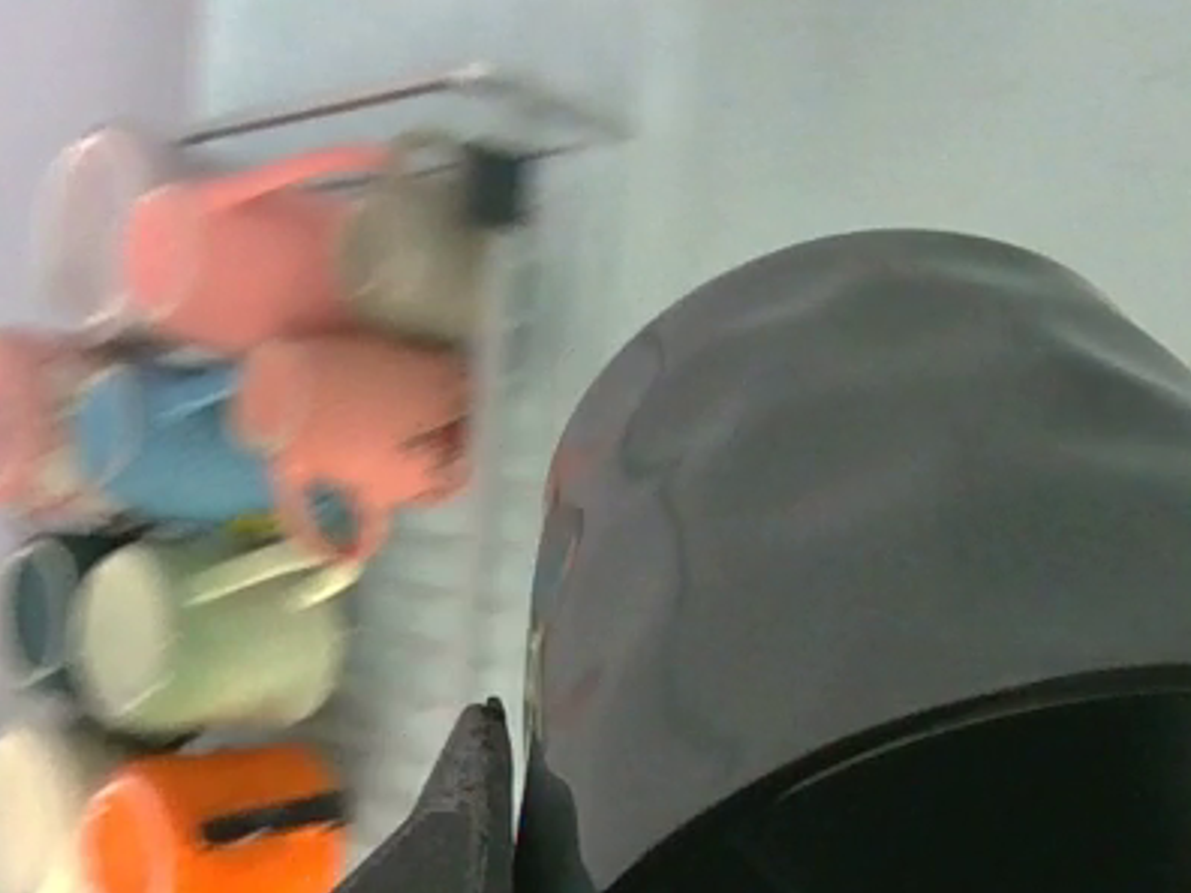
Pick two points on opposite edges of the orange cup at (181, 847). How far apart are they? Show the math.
True size ≈ 12.3 cm
Opposite edges: (81, 864), (345, 820)
Apparent size = √((345 − 81)² + (864 − 820)²) = 268 px
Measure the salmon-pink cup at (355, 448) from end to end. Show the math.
True size ≈ 8.4 cm
Opposite edges: (257, 448), (464, 448)
Apparent size = 464 − 257 = 207 px
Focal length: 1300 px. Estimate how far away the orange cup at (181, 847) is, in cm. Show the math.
Distance from the camera = focal length × true size ÷ apparent size = 1300 × 12.3 ÷ 268 = 59.7 cm
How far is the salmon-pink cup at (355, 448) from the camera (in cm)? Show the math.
Distance from the camera = focal length × true size ÷ apparent size = 1300 × 8.4 ÷ 207 = 52.8 cm
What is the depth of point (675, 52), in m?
0.54
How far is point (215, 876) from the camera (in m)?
0.56
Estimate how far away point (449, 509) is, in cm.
62.0
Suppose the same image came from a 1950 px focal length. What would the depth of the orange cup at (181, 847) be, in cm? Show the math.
Distance from the camera = focal length × true size ÷ apparent size = 1950 × 12.3 ÷ 268 = 89.5 cm
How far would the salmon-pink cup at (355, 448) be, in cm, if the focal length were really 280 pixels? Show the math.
Distance from the camera = focal length × true size ÷ apparent size = 280 × 8.4 ÷ 207 = 11.4 cm
